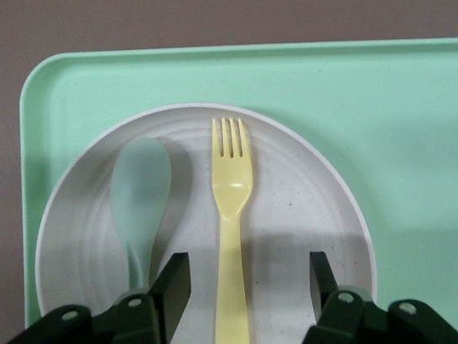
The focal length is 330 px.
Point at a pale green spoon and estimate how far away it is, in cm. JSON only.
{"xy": [142, 172], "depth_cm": 18.9}
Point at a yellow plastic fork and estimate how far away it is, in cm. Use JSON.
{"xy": [231, 161], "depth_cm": 19.7}
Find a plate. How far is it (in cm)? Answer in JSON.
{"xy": [301, 211], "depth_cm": 20.2}
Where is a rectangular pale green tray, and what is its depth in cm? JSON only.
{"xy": [427, 124], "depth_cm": 19.5}
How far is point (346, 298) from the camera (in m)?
0.112
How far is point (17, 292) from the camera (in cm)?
22.6
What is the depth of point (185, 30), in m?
0.213
